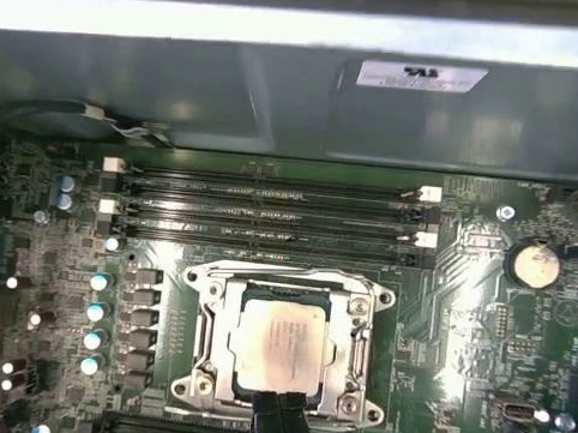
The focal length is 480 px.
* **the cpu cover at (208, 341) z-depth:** 225 millimetres
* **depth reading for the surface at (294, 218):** 233 millimetres
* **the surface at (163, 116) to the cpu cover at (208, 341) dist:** 106 millimetres
